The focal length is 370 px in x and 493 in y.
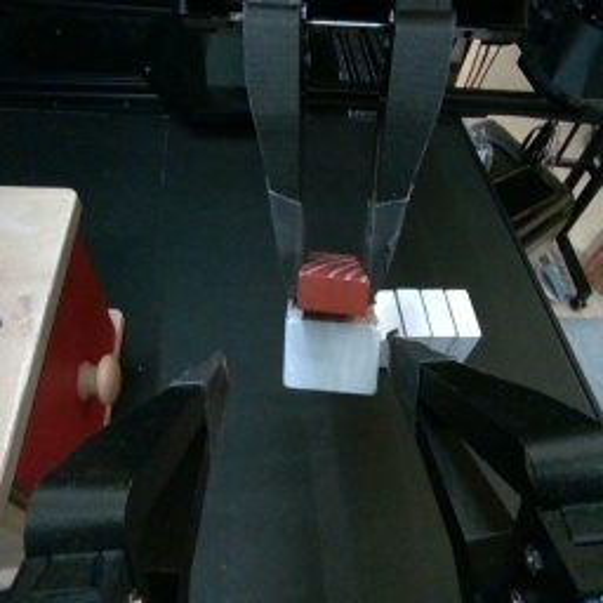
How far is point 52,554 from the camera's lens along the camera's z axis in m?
0.068

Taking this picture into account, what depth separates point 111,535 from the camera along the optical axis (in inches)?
2.69

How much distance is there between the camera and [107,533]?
68mm

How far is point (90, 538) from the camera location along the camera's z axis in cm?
6.8

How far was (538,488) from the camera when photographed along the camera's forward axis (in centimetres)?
7.2
